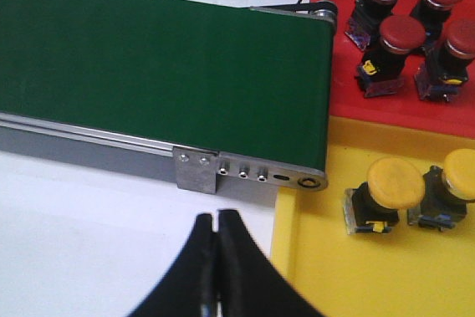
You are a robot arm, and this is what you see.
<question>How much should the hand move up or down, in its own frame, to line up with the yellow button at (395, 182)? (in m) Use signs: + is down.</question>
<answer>+0.058</answer>
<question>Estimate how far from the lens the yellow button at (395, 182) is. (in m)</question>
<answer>0.277</answer>
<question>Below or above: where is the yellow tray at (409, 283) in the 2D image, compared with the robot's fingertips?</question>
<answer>below</answer>
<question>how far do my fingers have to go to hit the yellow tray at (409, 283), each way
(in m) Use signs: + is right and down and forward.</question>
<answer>[+0.145, +0.149, +0.159]</answer>
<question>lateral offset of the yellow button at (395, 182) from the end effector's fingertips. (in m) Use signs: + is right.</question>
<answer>+0.117</answer>
